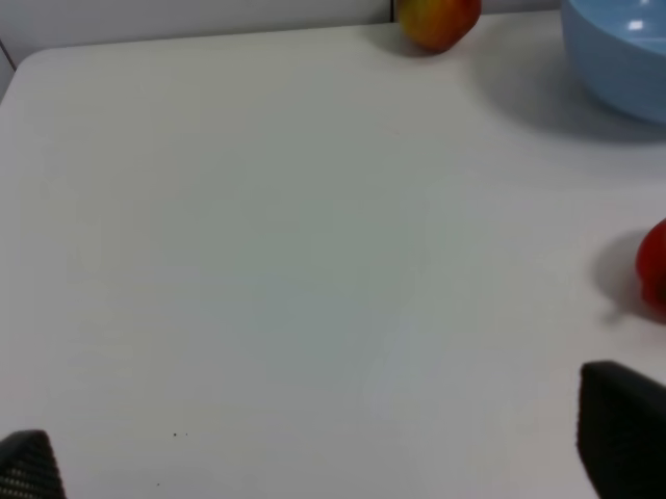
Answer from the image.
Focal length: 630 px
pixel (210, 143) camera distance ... 52.2 centimetres
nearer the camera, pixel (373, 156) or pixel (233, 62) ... pixel (373, 156)
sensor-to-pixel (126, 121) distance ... 54.9 centimetres
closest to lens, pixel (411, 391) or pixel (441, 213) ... pixel (411, 391)
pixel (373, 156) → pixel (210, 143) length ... 13.5 centimetres
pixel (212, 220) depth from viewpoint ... 46.5 centimetres
